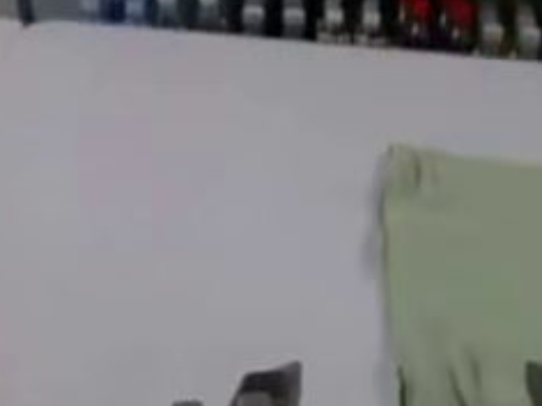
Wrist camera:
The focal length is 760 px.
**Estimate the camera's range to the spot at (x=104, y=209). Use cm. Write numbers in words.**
Forty-five centimetres

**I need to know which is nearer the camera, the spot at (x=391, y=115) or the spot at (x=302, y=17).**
The spot at (x=391, y=115)

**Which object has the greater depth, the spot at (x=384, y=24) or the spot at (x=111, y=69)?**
The spot at (x=384, y=24)

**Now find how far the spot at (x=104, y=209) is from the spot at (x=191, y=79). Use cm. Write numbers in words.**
Eighteen centimetres

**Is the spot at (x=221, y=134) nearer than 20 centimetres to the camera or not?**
No

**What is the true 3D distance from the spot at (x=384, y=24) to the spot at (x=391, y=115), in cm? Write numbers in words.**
Ninety-two centimetres

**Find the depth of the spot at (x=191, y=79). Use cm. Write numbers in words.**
Fifty-nine centimetres

